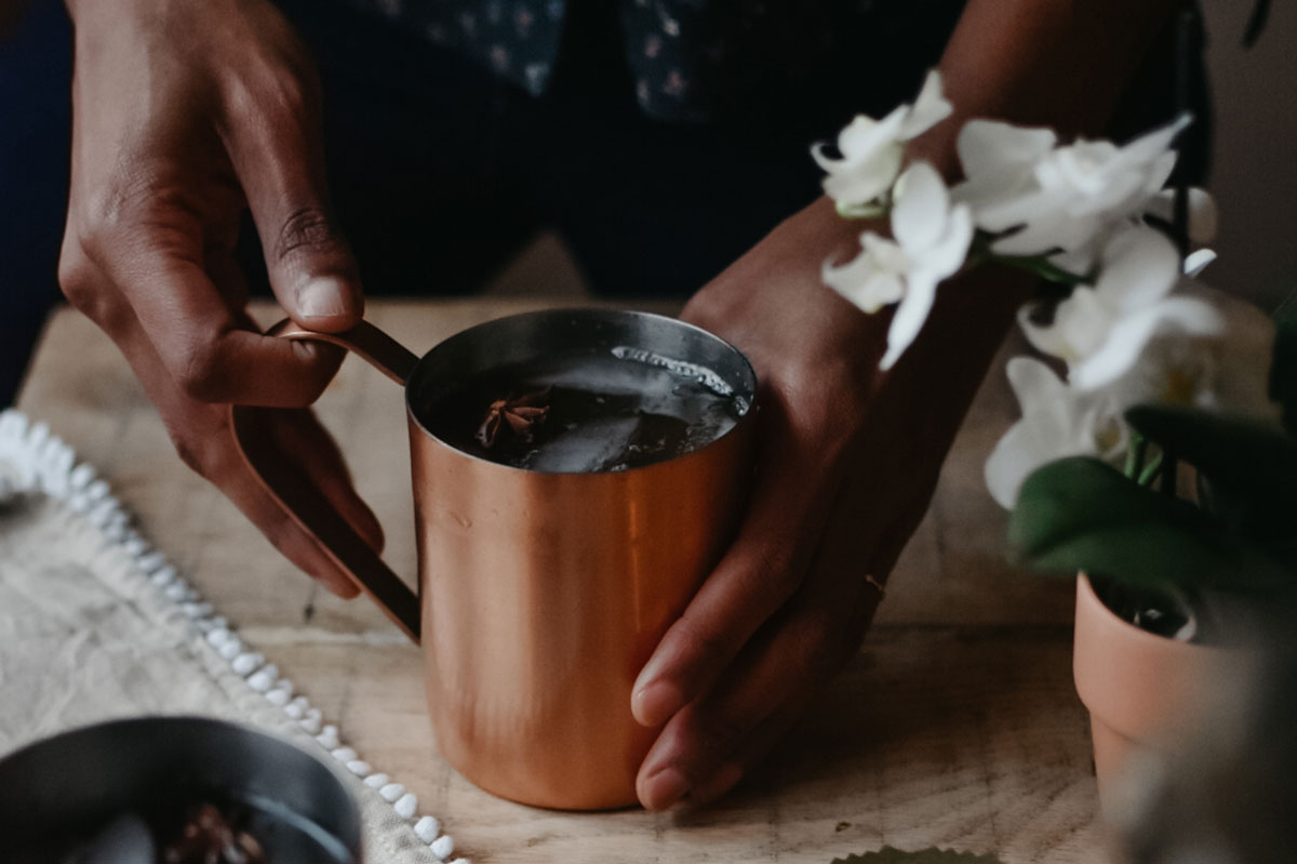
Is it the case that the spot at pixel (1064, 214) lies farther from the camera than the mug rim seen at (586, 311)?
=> Nope.
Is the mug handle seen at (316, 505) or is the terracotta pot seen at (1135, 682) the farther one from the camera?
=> mug handle
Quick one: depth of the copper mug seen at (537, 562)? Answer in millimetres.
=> 437
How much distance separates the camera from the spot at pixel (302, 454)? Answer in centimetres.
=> 53.5
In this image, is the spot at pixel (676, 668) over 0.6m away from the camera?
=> Nope.
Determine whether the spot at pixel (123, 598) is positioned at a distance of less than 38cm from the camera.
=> Nope.
